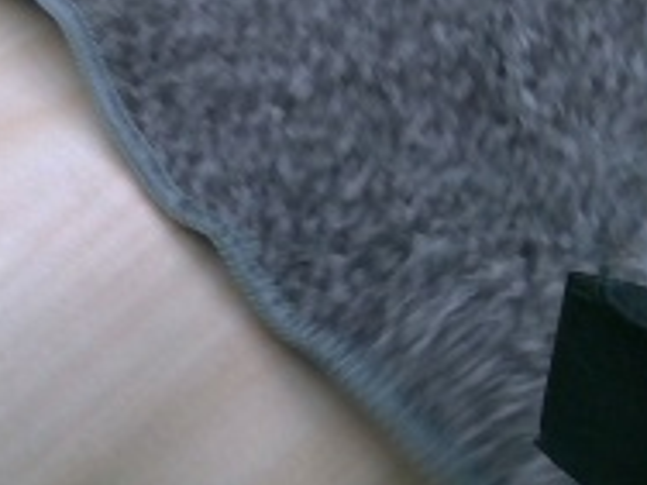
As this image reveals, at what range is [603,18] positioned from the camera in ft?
0.579

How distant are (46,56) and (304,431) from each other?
9.6 centimetres

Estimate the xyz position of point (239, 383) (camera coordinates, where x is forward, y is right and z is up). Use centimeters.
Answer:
(13.1, -1.5, -2.5)

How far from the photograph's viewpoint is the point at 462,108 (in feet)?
0.521

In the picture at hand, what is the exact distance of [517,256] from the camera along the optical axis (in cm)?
14.7

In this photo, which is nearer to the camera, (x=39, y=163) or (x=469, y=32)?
(x=39, y=163)

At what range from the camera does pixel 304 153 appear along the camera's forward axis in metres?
0.152

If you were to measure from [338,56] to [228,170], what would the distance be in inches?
1.40

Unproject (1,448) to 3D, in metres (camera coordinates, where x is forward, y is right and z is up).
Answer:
(0.118, -0.054, -0.035)

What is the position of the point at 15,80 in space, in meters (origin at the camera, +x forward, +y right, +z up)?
(0.151, -0.065, 0.035)

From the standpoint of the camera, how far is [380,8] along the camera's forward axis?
169mm

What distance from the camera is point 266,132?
153mm

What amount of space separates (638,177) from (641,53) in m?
0.031

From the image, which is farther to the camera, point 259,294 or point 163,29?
point 163,29

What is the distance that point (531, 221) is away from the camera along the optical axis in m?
0.151

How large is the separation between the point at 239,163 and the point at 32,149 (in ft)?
0.139

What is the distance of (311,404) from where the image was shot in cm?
13.2

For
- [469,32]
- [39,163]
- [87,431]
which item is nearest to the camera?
[87,431]

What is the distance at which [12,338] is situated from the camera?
12.7cm

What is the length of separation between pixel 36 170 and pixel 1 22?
1.59 inches

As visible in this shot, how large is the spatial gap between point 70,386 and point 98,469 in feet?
0.051

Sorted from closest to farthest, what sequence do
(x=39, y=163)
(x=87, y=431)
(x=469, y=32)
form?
(x=87, y=431), (x=39, y=163), (x=469, y=32)
